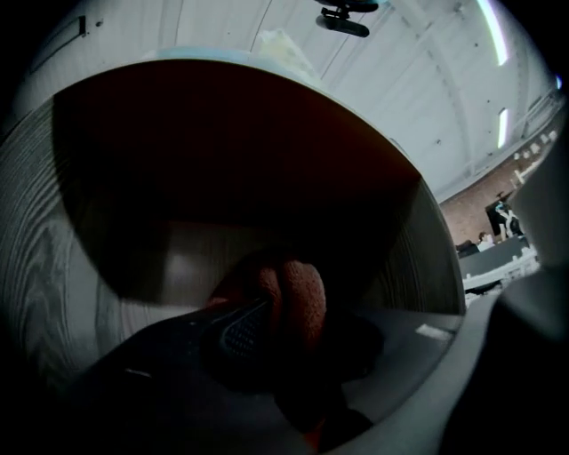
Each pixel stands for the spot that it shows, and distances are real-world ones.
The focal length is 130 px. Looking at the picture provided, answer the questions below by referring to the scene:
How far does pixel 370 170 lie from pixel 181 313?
7.51 inches

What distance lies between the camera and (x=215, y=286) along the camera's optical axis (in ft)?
0.36

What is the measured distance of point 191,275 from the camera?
10.5 cm

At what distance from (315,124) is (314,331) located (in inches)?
4.63

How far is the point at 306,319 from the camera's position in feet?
0.24

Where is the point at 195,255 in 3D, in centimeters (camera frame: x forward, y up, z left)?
(11.3, -2.8, 8.8)

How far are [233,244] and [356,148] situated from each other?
0.434 ft

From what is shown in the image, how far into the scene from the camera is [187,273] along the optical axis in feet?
0.34

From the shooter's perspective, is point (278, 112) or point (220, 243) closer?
point (278, 112)

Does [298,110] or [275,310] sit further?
[275,310]

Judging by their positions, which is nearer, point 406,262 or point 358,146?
point 358,146

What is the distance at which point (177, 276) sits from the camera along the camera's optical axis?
0.10 metres

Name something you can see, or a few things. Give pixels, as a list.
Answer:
- bunched orange-red textured cloth (298,302)

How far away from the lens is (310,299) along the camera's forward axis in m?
0.08

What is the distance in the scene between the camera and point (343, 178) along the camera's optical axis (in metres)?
0.09

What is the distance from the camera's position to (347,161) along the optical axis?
7.5cm

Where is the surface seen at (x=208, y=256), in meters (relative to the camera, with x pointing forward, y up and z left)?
(0.118, -0.029, 0.076)
